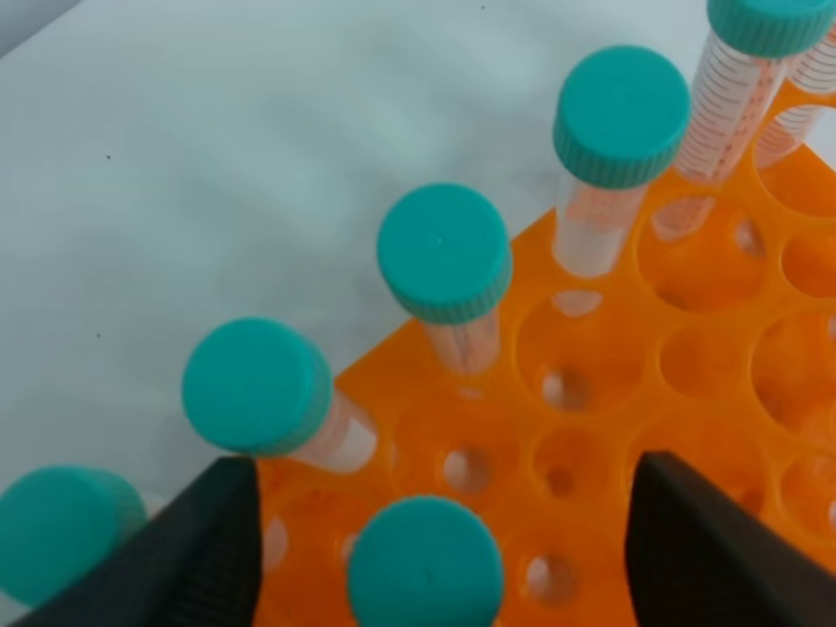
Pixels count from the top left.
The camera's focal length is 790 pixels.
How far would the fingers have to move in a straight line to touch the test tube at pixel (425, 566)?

From the end effector fingertips to the test tube at pixel (425, 566) it is 2.1 centimetres.

